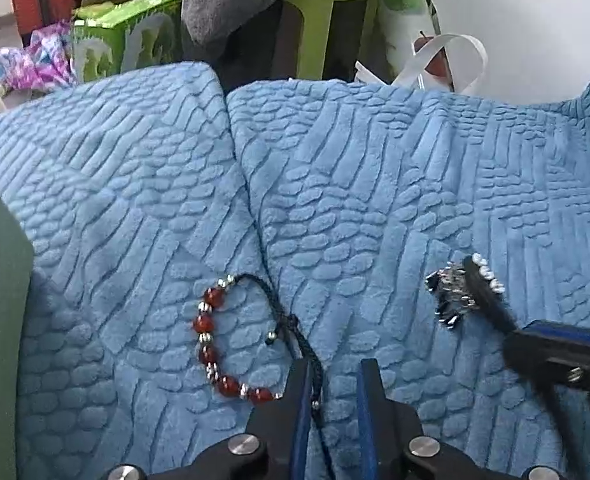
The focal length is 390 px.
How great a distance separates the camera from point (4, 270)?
0.126 metres

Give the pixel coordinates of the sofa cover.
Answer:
(560, 208)

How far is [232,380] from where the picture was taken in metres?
0.132

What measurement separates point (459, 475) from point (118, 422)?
0.379 feet

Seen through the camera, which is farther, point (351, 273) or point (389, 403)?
point (351, 273)

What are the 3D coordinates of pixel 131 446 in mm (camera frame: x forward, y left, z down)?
(116, 60, 71)

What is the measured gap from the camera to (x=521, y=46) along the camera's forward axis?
1.518 feet

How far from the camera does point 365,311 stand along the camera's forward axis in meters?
0.158

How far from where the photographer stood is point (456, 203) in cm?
21.1

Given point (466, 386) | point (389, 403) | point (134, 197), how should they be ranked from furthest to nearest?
point (134, 197), point (466, 386), point (389, 403)

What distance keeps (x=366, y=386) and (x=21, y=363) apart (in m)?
0.138

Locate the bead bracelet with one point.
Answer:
(229, 340)

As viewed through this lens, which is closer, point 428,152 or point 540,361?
point 540,361

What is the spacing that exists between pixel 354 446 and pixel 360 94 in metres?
0.228

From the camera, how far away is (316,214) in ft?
0.620

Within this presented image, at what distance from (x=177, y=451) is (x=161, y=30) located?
663 millimetres

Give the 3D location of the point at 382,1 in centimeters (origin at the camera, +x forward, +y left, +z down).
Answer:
(60.6, -14.7, -43.7)

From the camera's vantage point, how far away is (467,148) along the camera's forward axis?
250 mm

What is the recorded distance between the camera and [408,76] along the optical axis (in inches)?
20.21
